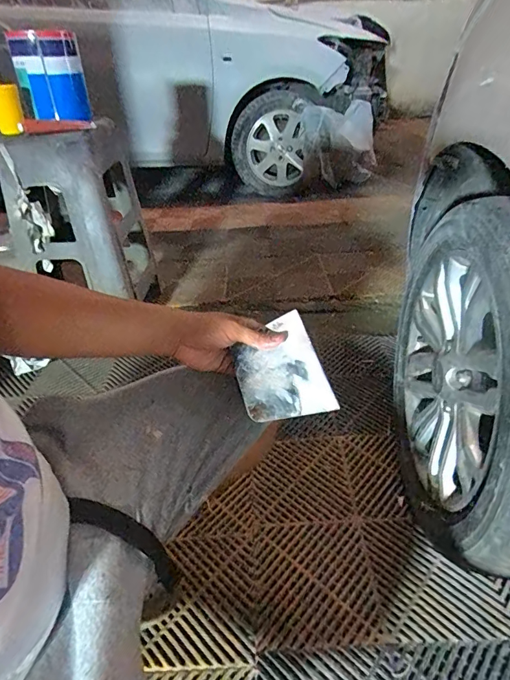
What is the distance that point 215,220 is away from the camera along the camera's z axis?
2221 mm

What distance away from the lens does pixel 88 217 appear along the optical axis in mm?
1072

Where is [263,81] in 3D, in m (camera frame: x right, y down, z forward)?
(0.043, -1.372, 2.218)

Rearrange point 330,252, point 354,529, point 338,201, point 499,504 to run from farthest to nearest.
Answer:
point 338,201 > point 330,252 > point 354,529 > point 499,504

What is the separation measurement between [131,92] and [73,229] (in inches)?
60.91

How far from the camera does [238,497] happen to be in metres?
0.834

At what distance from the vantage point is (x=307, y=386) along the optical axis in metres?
0.480

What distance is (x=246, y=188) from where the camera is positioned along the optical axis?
2.449 meters

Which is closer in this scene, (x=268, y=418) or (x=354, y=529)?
(x=268, y=418)

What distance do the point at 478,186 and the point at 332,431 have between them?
0.567 m

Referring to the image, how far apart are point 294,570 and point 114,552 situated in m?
0.417

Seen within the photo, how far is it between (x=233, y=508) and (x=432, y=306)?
54.6 centimetres

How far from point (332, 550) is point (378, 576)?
8.3 cm

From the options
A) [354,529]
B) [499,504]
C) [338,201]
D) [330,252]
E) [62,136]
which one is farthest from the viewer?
[338,201]

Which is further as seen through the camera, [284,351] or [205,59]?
[205,59]

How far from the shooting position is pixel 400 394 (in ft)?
2.941

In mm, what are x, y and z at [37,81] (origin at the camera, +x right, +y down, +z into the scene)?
(-527, -625, 1011)

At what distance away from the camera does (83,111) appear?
3.605 feet

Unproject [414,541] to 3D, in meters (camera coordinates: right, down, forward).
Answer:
(0.281, 0.355, 0.736)

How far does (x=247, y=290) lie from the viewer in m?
1.666

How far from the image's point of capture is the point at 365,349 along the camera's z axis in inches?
46.58

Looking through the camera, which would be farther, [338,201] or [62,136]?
[338,201]

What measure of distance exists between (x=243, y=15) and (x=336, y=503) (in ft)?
7.488
